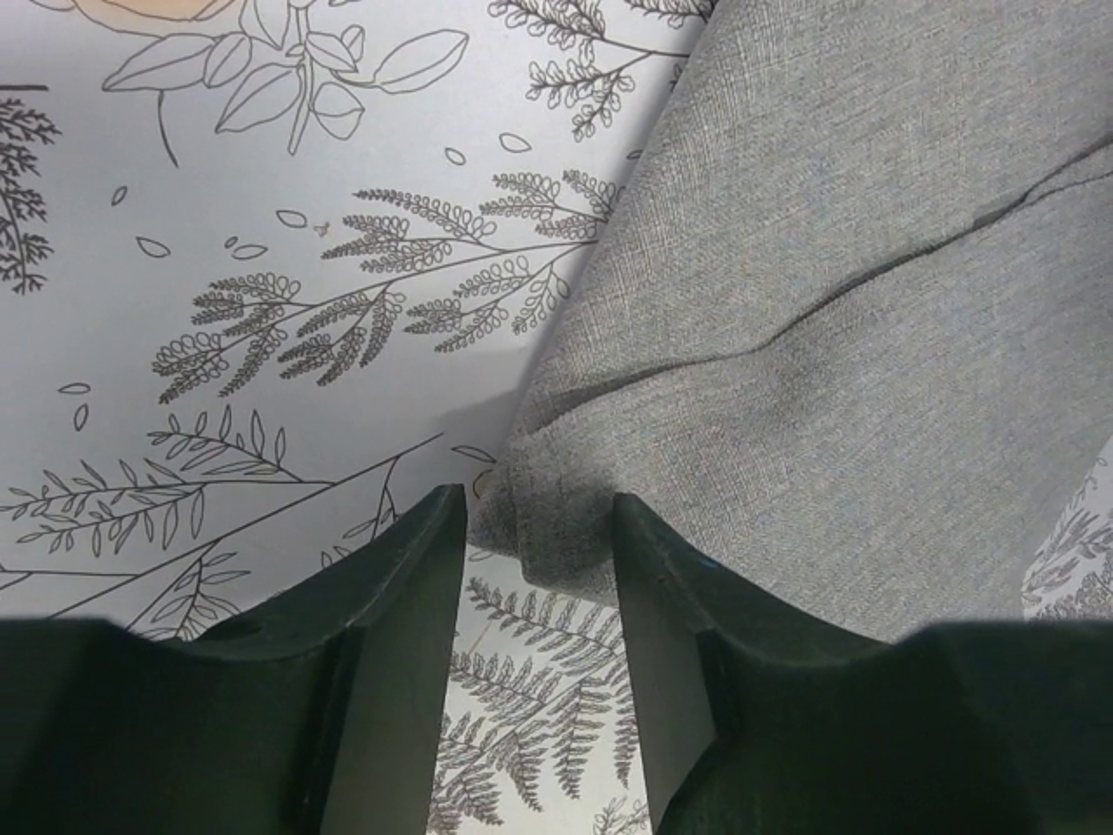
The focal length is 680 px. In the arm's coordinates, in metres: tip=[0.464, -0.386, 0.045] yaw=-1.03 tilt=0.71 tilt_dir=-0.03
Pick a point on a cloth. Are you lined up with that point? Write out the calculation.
Cloth: pixel (832, 347)
Where the gripper would land if it went straight down: (536, 506)
Error right in the picture: about 0.084 m
Error up in the picture: about 0.030 m
Picture right, in the arm's axes = (cos(yaw), sin(yaw)) = (cos(-1.03), sin(-1.03)) = (0.515, -0.857)
Picture up, in the arm's axes = (-sin(yaw), cos(yaw)) = (0.857, 0.515)
Move = error right * picture right + error up * picture up = 0.084 * (0.515, -0.857) + 0.030 * (0.857, 0.515) = (0.069, -0.057) m
Goal = tip + move = (0.464, -0.386) + (0.069, -0.057) = (0.533, -0.443) m
Distance to move = sqrt(0.069^2 + (-0.057)^2) = 0.089 m
Lined up (within 0.02 m)? 0.089 >= 0.02, so no
